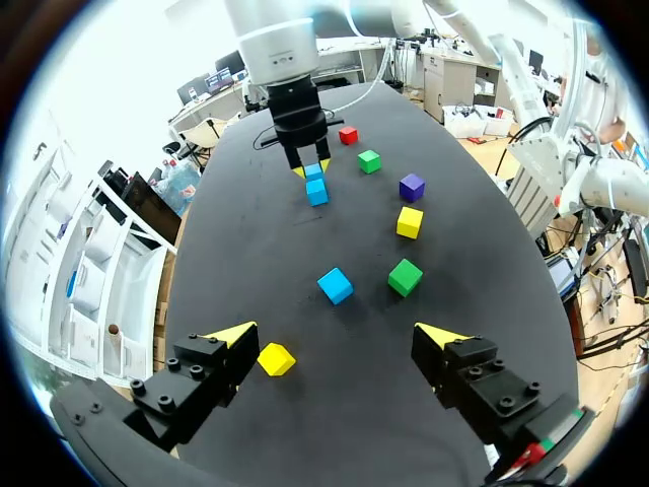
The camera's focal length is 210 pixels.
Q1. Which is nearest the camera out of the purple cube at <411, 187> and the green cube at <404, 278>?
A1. the green cube

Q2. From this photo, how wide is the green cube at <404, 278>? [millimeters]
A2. 32 millimeters

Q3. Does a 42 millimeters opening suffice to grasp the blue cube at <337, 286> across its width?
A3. yes

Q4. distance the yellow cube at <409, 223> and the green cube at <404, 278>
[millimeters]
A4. 80 millimeters

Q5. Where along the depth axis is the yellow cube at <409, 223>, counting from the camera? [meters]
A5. 0.277 meters

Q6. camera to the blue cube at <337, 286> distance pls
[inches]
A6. 10.0 inches

